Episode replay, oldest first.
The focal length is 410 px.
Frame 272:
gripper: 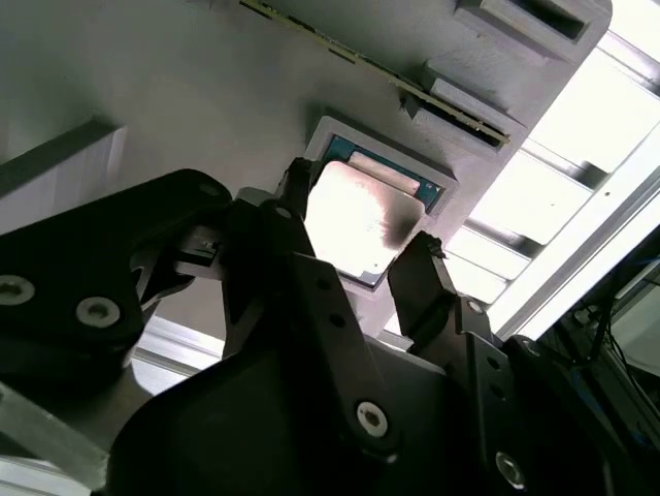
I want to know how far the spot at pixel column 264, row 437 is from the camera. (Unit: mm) 60
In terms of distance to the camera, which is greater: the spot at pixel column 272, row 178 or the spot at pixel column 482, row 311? spot at pixel column 272, row 178
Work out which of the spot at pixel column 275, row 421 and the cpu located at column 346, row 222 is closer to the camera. spot at pixel column 275, row 421
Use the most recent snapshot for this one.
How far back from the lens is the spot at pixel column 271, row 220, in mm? 106
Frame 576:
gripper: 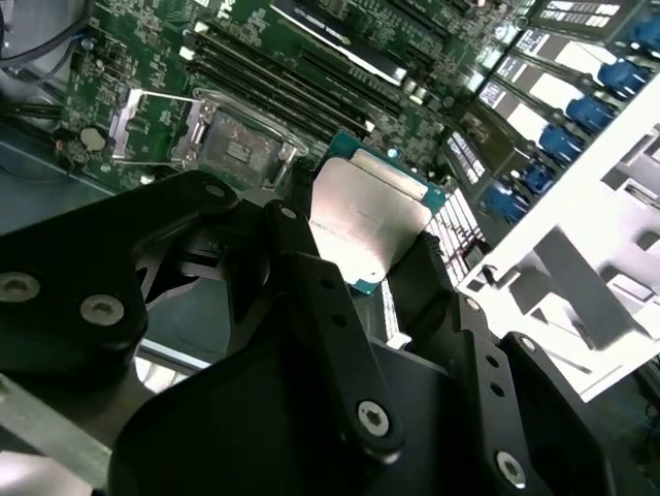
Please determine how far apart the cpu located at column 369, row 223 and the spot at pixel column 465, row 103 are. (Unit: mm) 226
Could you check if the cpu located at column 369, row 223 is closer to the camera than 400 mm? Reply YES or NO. YES
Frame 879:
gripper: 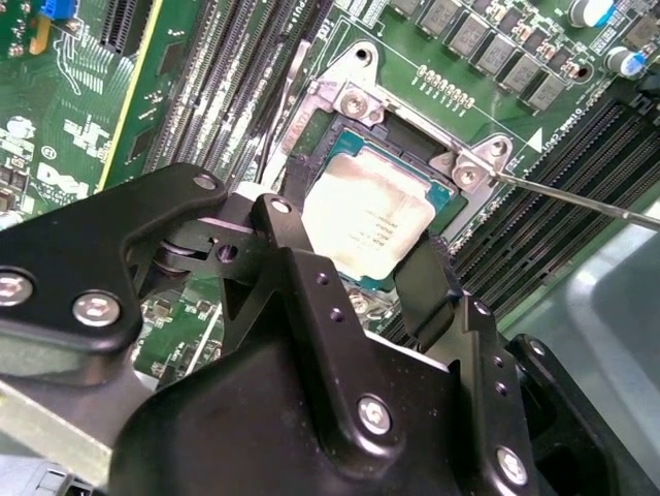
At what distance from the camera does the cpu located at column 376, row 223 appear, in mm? 148
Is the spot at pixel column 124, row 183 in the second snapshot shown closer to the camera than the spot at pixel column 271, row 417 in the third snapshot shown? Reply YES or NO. NO
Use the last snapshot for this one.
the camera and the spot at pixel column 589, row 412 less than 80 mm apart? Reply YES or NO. NO
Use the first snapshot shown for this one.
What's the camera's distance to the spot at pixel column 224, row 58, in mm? 146
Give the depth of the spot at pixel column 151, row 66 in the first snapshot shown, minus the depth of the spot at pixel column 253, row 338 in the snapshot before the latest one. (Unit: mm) 56
